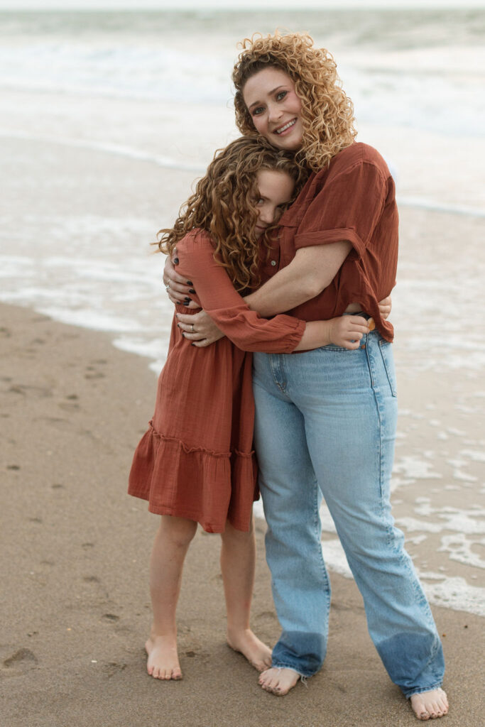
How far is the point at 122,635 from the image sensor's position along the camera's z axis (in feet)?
8.98

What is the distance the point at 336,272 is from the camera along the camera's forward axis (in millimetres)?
2176

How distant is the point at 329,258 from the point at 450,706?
54.1 inches

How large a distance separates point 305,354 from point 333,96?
726 millimetres

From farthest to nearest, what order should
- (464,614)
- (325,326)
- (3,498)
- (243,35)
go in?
(243,35) → (3,498) → (464,614) → (325,326)

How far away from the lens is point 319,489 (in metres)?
2.76

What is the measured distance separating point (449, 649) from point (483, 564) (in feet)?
1.95

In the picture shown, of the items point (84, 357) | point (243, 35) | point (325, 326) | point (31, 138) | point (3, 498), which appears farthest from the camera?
point (243, 35)

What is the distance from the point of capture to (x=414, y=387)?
4.79 metres

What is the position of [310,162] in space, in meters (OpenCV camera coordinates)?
(0.18, -0.54, 2.19)

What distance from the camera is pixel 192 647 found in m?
2.74

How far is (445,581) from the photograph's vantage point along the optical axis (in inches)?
122

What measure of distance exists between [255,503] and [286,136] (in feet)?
6.22

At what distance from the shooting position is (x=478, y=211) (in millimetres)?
8961

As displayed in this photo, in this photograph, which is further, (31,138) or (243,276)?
(31,138)

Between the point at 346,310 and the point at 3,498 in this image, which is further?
the point at 3,498

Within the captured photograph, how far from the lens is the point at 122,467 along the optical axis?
386 cm

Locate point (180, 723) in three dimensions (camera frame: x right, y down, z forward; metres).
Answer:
(-0.18, 1.03, 2.33)

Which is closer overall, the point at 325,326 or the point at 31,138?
the point at 325,326

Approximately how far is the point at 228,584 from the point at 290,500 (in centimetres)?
40

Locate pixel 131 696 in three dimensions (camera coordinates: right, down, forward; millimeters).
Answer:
(-334, 998, 2438)

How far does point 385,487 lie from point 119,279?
4.85 meters

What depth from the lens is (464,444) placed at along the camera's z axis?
163 inches
